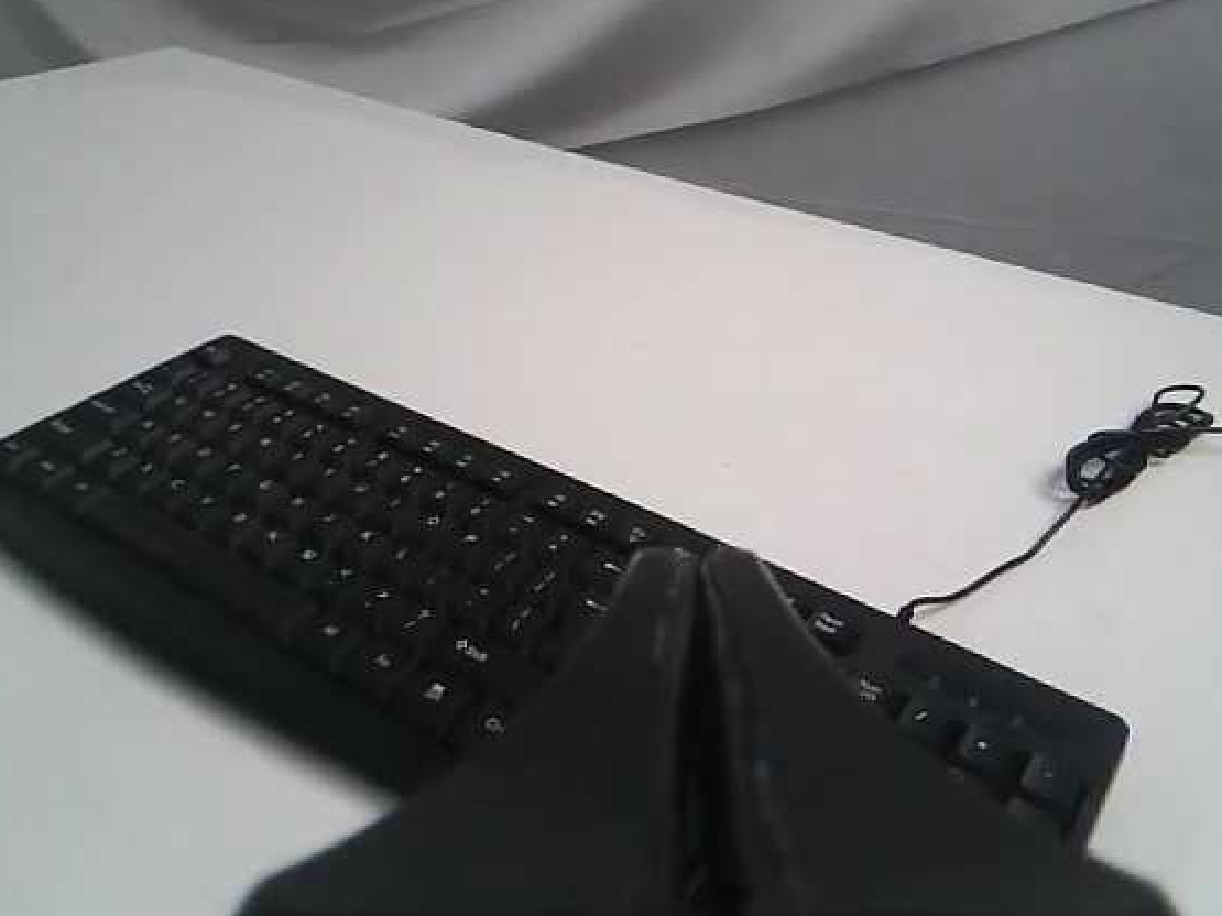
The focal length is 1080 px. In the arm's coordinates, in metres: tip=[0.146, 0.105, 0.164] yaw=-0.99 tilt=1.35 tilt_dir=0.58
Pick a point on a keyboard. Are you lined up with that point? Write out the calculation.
Keyboard: at (377, 536)
Going straight down, the gripper lands: below the picture
Offset right in the picture ≈ -0.105 m
Offset up in the picture ≈ 0.219 m
Picture right, in the arm's axes = (cos(yaw), sin(yaw)) = (cos(-0.99), sin(-0.99)) = (0.549, -0.836)
Picture up, in the arm's axes = (-sin(yaw), cos(yaw)) = (0.836, 0.549)
Move = offset right * picture right + offset up * picture up = -0.105 * (0.549, -0.836) + 0.219 * (0.836, 0.549) = (0.125, 0.208) m
New position = tip + move = (0.146, 0.105) + (0.125, 0.208) = (0.271, 0.313) m
Distance to move = sqrt(0.125^2 + 0.208^2) = 0.243 m
Lined up (within 0.02 m)? 0.243 >= 0.02, so no
